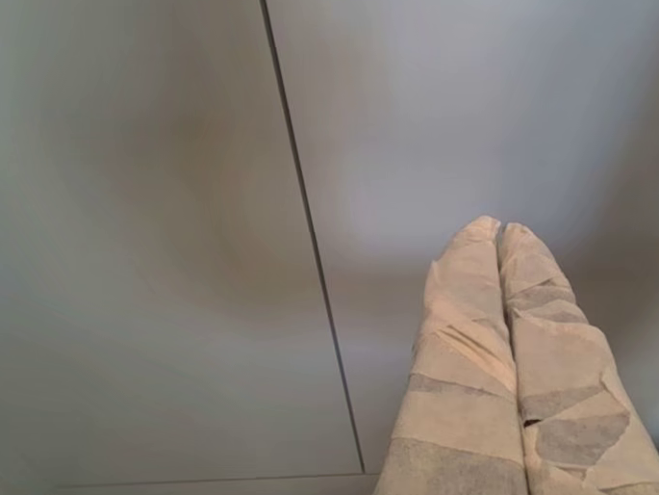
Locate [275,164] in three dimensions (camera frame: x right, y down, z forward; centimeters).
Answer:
(-4.5, -6.8, 54.1)

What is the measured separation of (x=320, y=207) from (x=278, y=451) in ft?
1.421

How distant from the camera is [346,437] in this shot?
33.13 inches

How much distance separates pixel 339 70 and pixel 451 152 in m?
0.115

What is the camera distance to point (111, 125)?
522mm

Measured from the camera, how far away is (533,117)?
499 mm

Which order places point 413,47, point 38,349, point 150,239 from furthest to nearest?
point 38,349
point 150,239
point 413,47

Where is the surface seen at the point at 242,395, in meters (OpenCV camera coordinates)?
(-0.104, 0.178, 0.772)

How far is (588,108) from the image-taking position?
1.601 feet

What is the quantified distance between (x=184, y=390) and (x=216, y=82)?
0.406 meters

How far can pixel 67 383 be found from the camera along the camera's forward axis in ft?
2.474

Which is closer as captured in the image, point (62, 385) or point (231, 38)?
point (231, 38)

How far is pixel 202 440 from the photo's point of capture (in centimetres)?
84.3

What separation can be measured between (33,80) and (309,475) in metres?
0.638

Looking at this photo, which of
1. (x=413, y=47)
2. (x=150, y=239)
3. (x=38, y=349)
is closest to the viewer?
(x=413, y=47)

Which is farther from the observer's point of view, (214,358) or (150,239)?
(214,358)

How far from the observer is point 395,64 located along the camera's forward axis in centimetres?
47.5

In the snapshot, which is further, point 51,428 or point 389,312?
point 51,428

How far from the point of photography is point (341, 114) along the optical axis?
50.6 cm

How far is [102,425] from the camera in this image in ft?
2.667

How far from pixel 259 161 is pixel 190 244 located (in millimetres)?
117

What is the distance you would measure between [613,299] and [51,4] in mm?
557

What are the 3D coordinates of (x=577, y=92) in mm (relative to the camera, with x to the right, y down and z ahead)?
(193, -122, 480)
